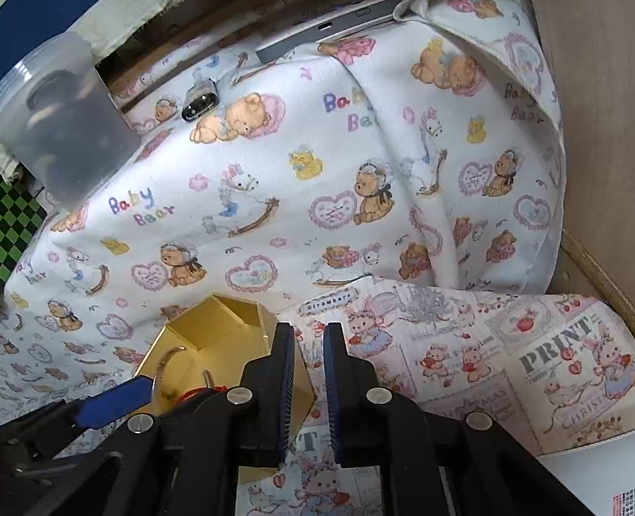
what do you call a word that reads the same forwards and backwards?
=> it's called a palindrome.
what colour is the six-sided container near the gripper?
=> gold or mustard yellow
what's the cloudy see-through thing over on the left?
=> it's a translucent plastic tub.
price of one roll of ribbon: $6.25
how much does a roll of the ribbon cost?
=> $6.25
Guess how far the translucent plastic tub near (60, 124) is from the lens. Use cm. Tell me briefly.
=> Roughly 13.8 centimetres from the viewpoint.
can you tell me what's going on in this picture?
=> a black gripper is reaching over a surface covered in cute printed fabric, with a yellow angular container, a cloudy plastic tub and a few other bits lying around.
